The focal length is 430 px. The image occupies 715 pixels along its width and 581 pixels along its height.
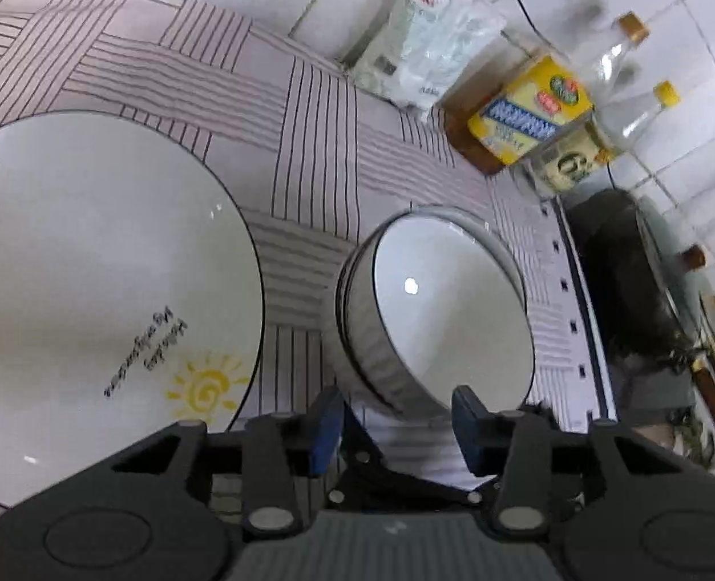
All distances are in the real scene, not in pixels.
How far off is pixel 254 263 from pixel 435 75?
287 mm

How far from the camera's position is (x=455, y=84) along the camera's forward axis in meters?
0.456

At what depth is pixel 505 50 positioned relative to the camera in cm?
40.6

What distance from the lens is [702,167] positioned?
1.810 feet

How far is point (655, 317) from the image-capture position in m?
0.486

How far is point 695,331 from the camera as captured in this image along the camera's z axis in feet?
1.644

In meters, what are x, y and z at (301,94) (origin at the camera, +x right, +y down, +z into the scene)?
(-0.053, -0.177, 0.357)

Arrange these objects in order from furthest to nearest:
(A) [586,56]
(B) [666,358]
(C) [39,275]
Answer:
(B) [666,358] → (A) [586,56] → (C) [39,275]

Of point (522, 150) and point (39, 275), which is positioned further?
point (522, 150)

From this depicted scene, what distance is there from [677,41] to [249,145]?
1.668ft

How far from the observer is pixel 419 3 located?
0.324m

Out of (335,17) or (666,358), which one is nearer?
(335,17)

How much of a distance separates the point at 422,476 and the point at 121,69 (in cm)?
37.8

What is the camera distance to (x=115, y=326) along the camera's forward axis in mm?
187

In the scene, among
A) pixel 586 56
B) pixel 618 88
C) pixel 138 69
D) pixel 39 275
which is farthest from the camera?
pixel 618 88

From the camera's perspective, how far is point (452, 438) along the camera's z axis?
0.303 metres

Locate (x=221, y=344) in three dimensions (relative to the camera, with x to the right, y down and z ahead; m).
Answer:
(-0.067, 0.026, 0.202)

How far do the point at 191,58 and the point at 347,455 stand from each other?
0.325 meters

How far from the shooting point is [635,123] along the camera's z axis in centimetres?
39.9

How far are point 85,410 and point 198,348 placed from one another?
0.066 metres

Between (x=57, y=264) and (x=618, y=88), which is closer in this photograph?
(x=57, y=264)

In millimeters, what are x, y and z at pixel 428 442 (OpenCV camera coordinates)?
(50, 109, 290)

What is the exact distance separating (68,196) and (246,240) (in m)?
0.109
